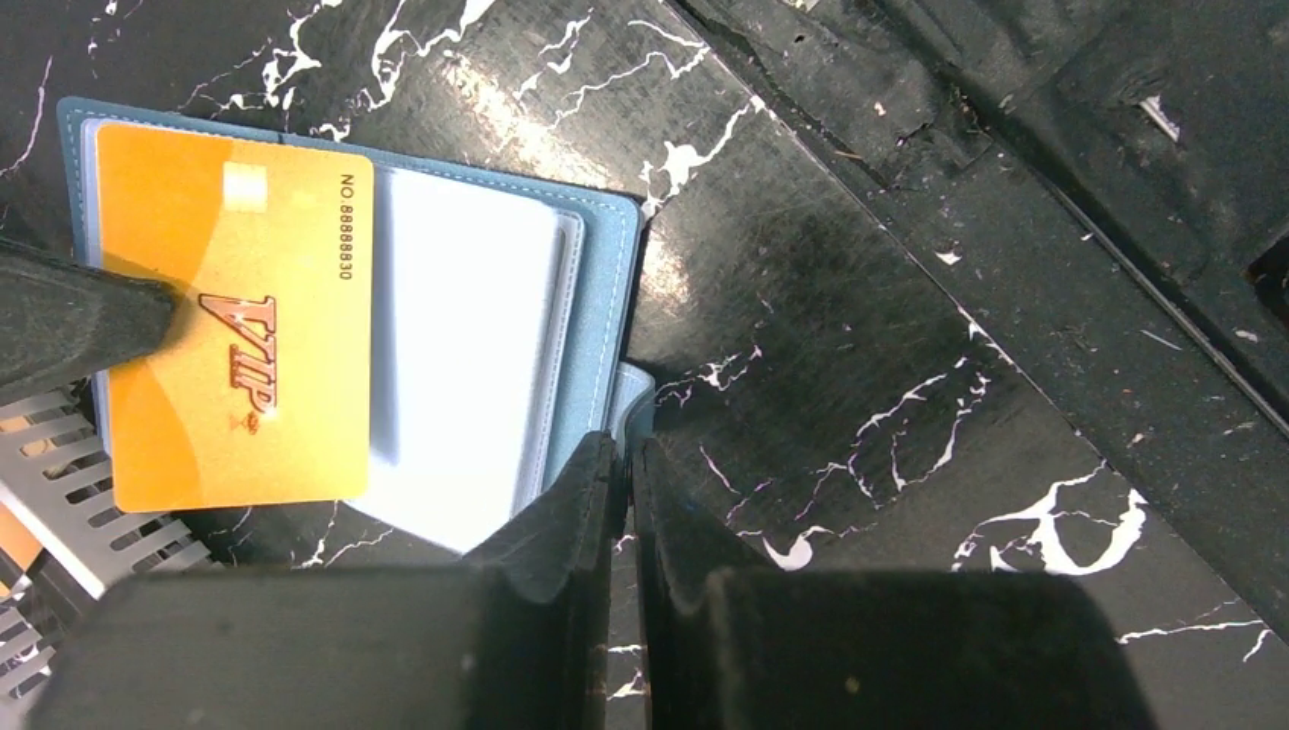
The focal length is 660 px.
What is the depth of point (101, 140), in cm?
13.4
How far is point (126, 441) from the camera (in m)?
0.146
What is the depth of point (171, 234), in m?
0.142
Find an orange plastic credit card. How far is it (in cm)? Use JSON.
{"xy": [234, 219], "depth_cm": 14.6}
